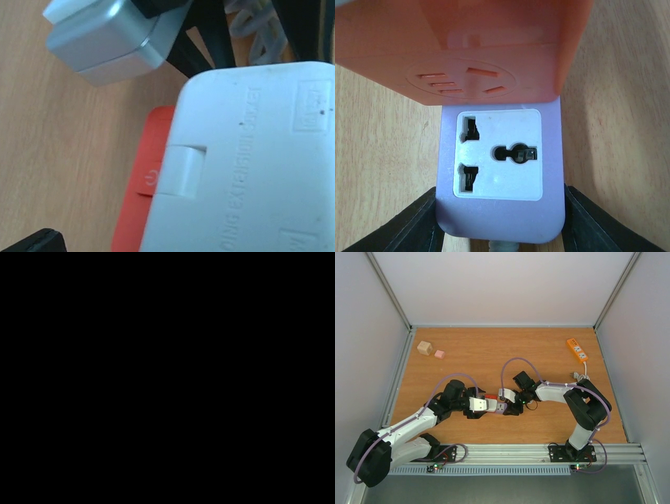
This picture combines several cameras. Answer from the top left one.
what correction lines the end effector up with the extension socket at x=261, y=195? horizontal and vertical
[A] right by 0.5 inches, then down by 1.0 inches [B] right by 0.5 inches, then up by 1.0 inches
B
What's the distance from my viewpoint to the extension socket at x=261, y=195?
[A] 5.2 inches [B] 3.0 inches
B
